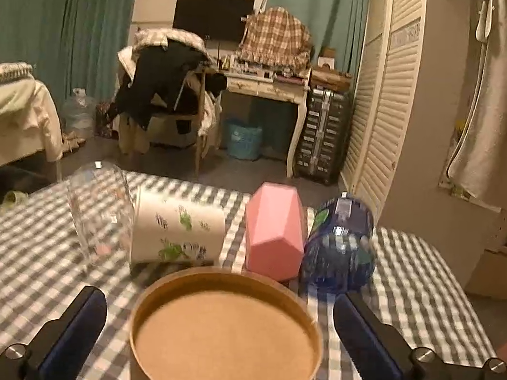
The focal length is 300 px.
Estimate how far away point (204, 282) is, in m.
0.13
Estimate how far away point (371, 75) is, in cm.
170.5
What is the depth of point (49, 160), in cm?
140.7
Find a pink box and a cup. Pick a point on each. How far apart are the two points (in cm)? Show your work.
Pink box: at (275, 230), depth ≈ 25.8 cm
Cup: at (171, 228), depth ≈ 24.6 cm
Gap in the image plane ≈ 8.9 cm
Depth gap = 25.8 − 24.6 = 1.2 cm
Straight-line distance = √(gap in the image plane² + depth gap²) = √(8.9² + 1.2²) = 9.0 cm
